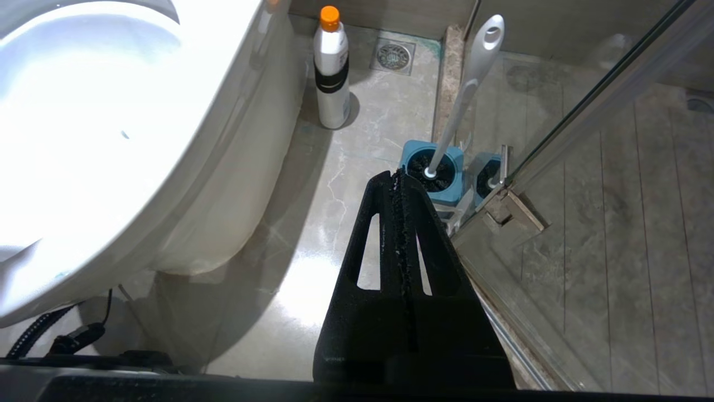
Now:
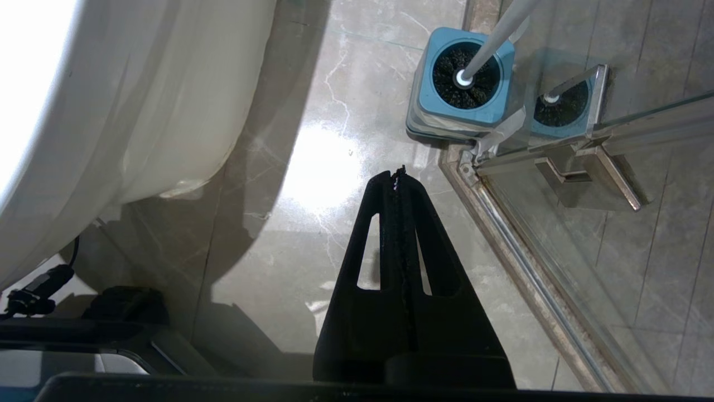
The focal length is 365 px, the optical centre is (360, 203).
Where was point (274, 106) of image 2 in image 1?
[286, 203]
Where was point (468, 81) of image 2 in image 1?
[433, 174]
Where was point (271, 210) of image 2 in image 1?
[279, 286]
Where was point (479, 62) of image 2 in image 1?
[437, 158]
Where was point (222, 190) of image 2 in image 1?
[238, 269]
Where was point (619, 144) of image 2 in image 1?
[519, 185]
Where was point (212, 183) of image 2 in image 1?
[230, 264]
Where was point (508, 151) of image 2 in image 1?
[466, 219]
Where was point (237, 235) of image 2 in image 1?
[248, 308]
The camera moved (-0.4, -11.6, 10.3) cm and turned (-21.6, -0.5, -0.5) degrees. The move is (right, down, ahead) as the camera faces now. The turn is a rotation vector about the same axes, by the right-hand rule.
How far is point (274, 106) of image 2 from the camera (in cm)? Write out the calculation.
Same point in image 1: (286, 203)
Lens distortion: small
Without the rotation = (286, 203) rotated by (21.6, 0.5, 0.5) degrees = (285, 58)
Parallax in y = 58 − 106 = -48 px
Pixels from centre = 58 − 203 = -145 px
Depth = (focal length × move down − pixels from centre × move ahead) ÷ parallax = (365 × (-11.6) − (-145) × 10.3) ÷ (-48) = (-4234 − (-1493.5)) ÷ (-48) = -2740.5 ÷ (-48) = 57.1 cm
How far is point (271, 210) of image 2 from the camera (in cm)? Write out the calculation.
Same point in image 1: (279, 286)
Lens distortion: small
Without the rotation = (279, 286) rotated by (21.6, 0.5, 0.5) degrees = (283, 146)
Parallax in y = 146 − 210 = -64 px
Pixels from centre = 146 − 203 = -57 px
Depth = (focal length × move down − pixels from centre × move ahead) ÷ parallax = (365 × (-11.6) − (-57) × 10.3) ÷ (-64) = (-4234 − (-587.1)) ÷ (-64) = -3646.9 ÷ (-64) = 57.0 cm
